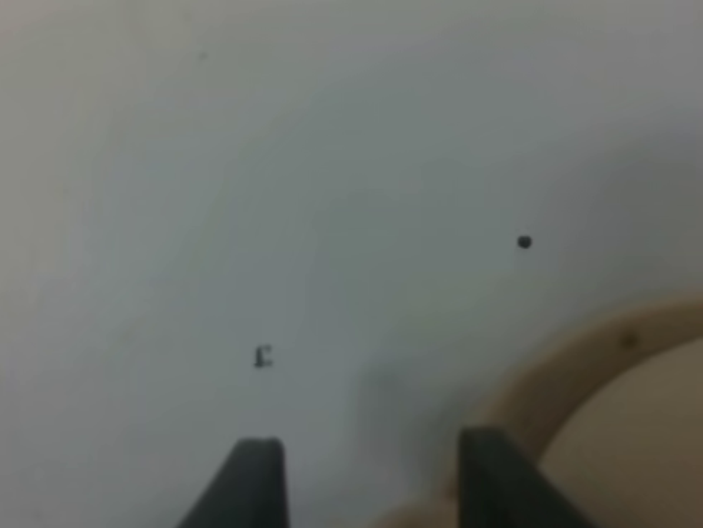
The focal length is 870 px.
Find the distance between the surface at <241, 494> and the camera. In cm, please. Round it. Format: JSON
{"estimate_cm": 10}
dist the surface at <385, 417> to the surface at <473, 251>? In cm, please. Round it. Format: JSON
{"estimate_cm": 4}
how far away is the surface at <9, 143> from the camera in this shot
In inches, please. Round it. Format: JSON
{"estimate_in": 7}
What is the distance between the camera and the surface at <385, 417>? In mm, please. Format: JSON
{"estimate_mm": 176}
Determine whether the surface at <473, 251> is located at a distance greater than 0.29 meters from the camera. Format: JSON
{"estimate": false}
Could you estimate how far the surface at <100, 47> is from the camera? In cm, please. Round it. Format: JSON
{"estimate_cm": 17}
